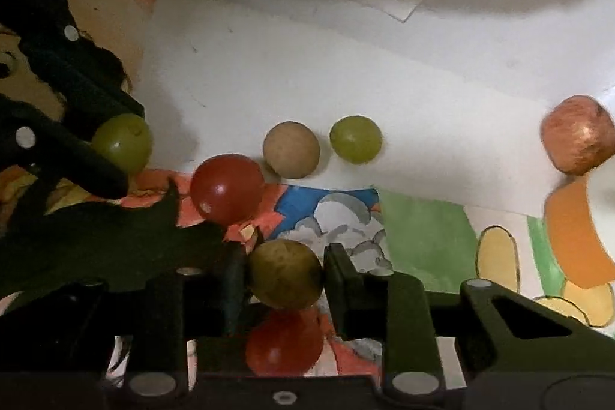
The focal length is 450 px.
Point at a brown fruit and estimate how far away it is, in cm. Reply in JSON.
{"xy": [284, 272], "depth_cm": 14.2}
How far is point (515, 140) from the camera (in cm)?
30.8
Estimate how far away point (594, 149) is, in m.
0.28
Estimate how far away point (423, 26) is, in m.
0.29
